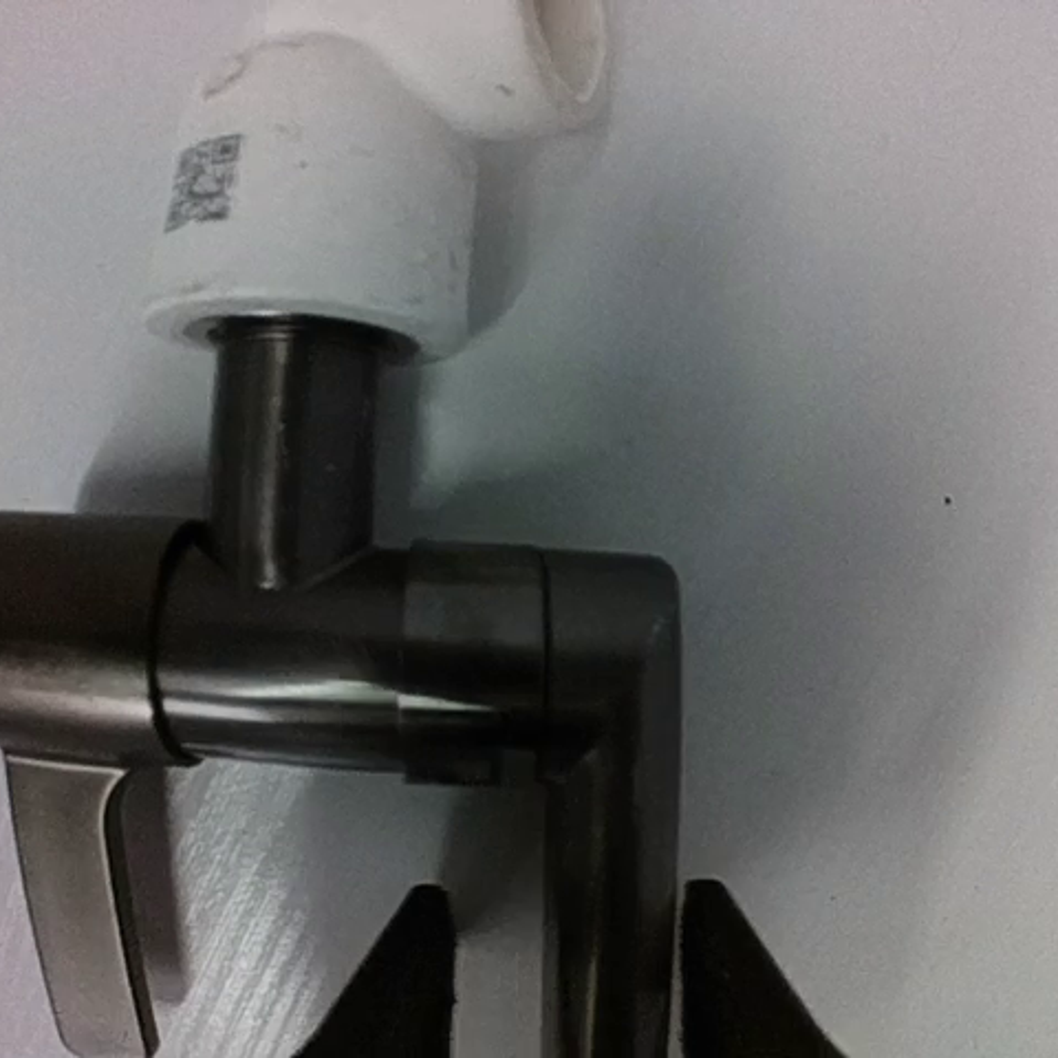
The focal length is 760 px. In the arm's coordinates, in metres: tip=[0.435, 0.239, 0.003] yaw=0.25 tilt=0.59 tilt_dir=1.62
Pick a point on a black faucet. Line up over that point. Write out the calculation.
Black faucet: pixel (322, 664)
Where the gripper would land: (587, 909)
Error right in the image ≈ -0.028 m
Error up in the image ≈ 0.035 m
Image right, in the arm's axes = (cos(yaw), sin(yaw)) = (cos(0.25), sin(0.25)) = (0.969, 0.247)
Image up, in the arm's axes = (-sin(yaw), cos(yaw)) = (-0.247, 0.969)
Move = error right × image right + error up × image up = -0.028 × (0.969, 0.247) + 0.035 × (-0.247, 0.969) = (-0.036, 0.027) m
Target = tip + move = (0.435, 0.239) + (-0.036, 0.027) = (0.399, 0.266) m
Length of the move = √((-0.036)² + 0.027²) = 0.045 m
Lined up to begin with (within 0.02 m)? 0.045 ≥ 0.02, so no
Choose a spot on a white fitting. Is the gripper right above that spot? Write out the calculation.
White fitting: pixel (342, 175)
Where the gripper would land: (587, 909)
Error right in the image ≈ -0.028 m
Error up in the image ≈ 0.080 m
Image right, in the arm's axes = (cos(yaw), sin(yaw)) = (cos(0.25), sin(0.25)) = (0.969, 0.247)
Image up, in the arm's axes = (-sin(yaw), cos(yaw)) = (-0.247, 0.969)
Move = error right × image right + error up × image up = -0.028 × (0.969, 0.247) + 0.080 × (-0.247, 0.969) = (-0.047, 0.071) m
Target = tip + move = (0.435, 0.239) + (-0.047, 0.071) = (0.388, 0.310) m
Length of the move = √((-0.047)² + 0.071²) = 0.085 m
Lined up (within 0.02 m)? 0.085 ≥ 0.02, so no
